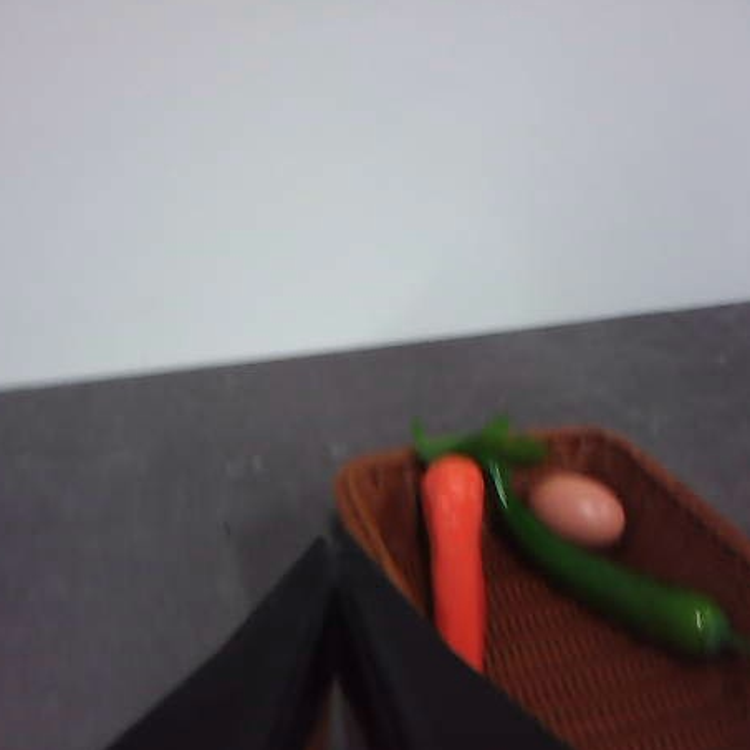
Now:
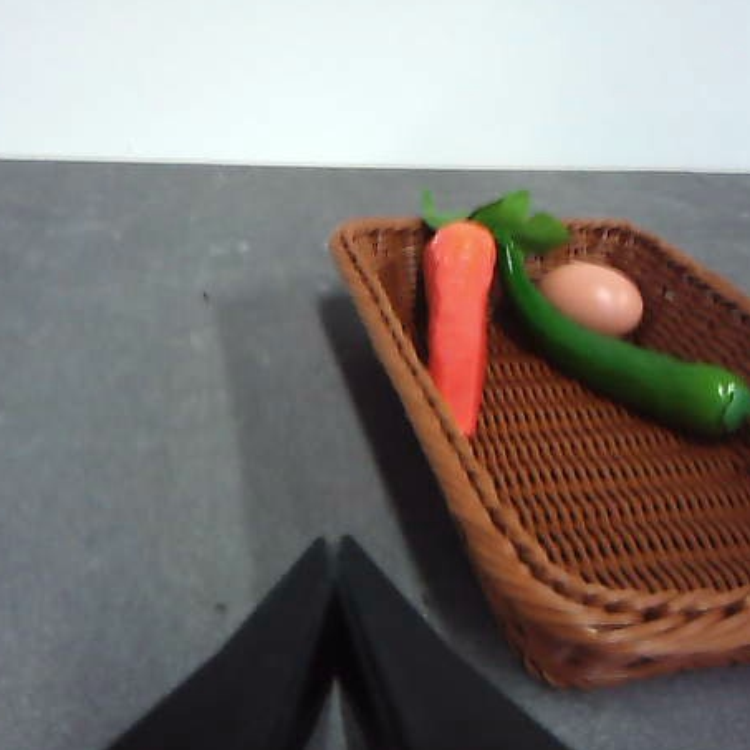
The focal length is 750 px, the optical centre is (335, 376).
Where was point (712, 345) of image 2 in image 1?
[690, 560]
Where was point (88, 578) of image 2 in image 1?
out of view
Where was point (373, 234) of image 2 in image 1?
[372, 472]
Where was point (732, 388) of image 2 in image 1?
[709, 617]
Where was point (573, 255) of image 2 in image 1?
[556, 464]
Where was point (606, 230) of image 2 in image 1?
[583, 440]
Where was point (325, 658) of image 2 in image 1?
on the gripper
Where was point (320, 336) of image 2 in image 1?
hidden
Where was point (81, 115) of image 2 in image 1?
[101, 340]
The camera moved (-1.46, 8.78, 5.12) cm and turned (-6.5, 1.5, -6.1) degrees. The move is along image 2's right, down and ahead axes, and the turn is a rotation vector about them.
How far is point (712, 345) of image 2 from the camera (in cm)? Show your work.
Same point in image 1: (690, 560)
Lens distortion: small
Corrected for the turn = (690, 560) rotated by (6.5, -1.5, 6.1) degrees = (642, 505)
Disparity in y = 505 − 345 = 160 px
Pixels from centre = 505 − 376 = 129 px
Depth = (focal length × move down − pixels from centre × move ahead) / disparity = (750 × 8.78 − 129 × 5.12) / 160 = (6585 − 660.48) / 160 = 5924.52 / 160 = 37.0 cm
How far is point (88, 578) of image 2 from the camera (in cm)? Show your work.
Same point in image 1: out of view, so can't triangulate
Depth by eye ≈ 27.3 cm
